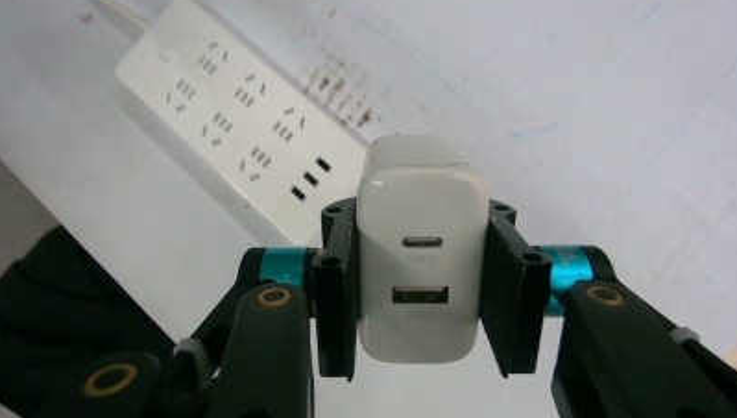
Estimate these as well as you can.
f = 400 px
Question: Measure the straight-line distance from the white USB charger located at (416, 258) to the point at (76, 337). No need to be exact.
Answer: ~38 centimetres.

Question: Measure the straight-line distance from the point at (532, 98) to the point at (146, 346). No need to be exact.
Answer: ~37 centimetres.

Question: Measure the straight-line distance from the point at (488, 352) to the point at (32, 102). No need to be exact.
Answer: ~45 centimetres.

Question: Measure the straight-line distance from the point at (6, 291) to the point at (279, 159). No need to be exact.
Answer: ~29 centimetres.

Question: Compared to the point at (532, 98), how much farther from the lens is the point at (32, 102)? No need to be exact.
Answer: ~6 centimetres.

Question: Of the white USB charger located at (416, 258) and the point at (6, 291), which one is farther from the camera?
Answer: The point at (6, 291).

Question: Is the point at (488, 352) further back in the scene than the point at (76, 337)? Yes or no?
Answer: No.

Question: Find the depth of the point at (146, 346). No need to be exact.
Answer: ~34 centimetres.

